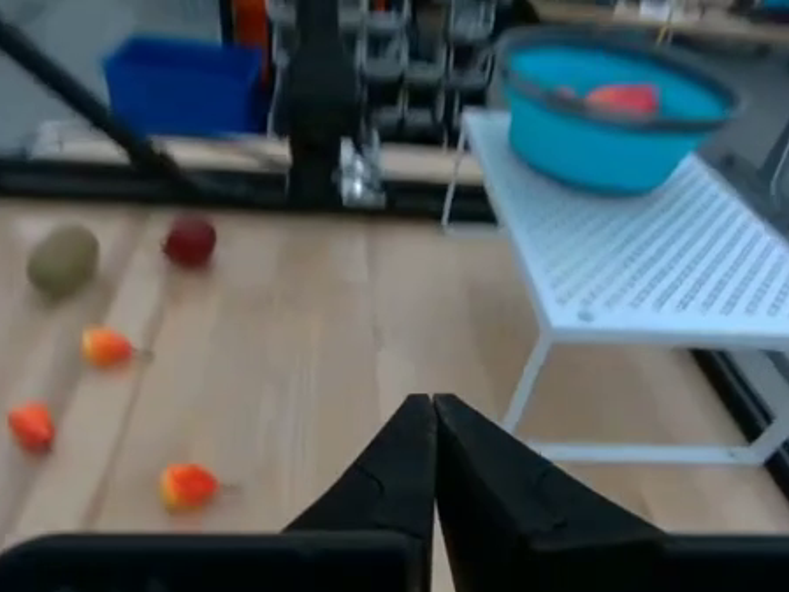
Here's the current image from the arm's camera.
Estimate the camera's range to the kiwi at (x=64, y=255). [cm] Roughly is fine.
About 50 cm from the camera.

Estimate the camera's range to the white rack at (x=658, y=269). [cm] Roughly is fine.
About 39 cm from the camera.

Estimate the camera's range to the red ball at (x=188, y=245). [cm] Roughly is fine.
About 54 cm from the camera.

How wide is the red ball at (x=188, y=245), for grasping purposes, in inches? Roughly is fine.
Approximately 2 in.

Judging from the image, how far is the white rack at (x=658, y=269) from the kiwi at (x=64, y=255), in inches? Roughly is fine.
My estimate is 19 in.

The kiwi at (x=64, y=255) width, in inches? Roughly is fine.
3 in or so.

